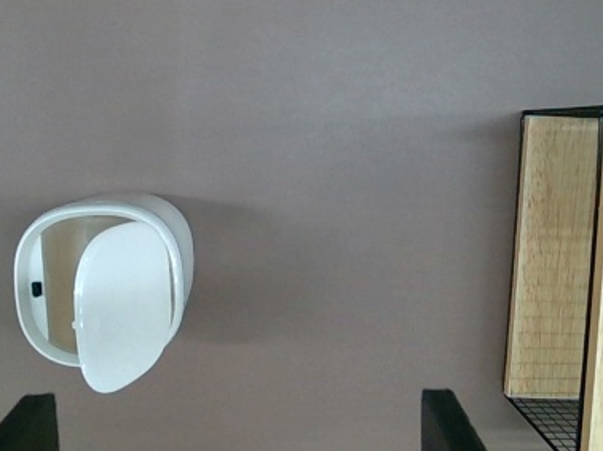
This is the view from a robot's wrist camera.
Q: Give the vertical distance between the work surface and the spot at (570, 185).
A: 2.0 centimetres.
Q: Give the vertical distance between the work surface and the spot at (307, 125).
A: 0.0 centimetres.
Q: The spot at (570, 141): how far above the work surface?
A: 2.0 centimetres.
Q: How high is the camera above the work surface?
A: 62.0 centimetres.
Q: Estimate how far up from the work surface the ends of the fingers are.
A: 46.9 centimetres.
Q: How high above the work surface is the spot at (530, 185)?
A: 1.8 centimetres.
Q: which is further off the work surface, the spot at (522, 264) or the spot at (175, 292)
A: The spot at (175, 292).
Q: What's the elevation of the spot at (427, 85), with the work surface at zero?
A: 0.0 centimetres.
